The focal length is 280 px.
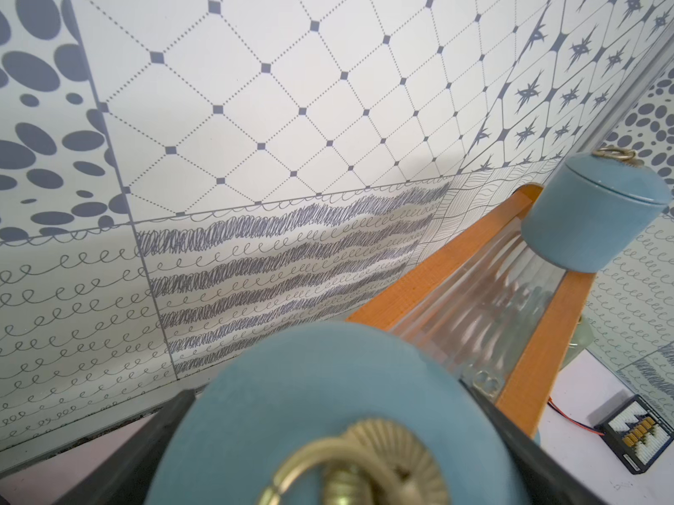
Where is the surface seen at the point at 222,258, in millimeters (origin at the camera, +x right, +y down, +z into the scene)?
(-120, 5, 292)

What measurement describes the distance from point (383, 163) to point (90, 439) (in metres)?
0.467

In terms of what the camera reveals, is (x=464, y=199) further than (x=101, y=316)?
Yes

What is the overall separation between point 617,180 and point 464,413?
0.827 ft

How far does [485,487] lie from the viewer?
58 mm

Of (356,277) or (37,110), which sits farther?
(356,277)

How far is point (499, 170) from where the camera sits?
49.9 cm

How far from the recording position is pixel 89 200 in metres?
0.192

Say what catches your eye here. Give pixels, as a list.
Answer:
- light blue tea canister (323, 394)

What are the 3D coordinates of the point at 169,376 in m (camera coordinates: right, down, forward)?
(-0.229, 0.158, 0.385)

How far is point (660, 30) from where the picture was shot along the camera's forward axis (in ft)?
1.584

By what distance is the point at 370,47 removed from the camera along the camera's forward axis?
0.227m

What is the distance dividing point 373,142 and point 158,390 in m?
0.412

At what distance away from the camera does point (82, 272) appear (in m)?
0.224

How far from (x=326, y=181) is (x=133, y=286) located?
207mm

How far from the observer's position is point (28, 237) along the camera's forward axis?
0.612 ft

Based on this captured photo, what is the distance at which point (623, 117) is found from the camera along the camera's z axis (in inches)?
22.11

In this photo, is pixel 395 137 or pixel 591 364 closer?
pixel 395 137
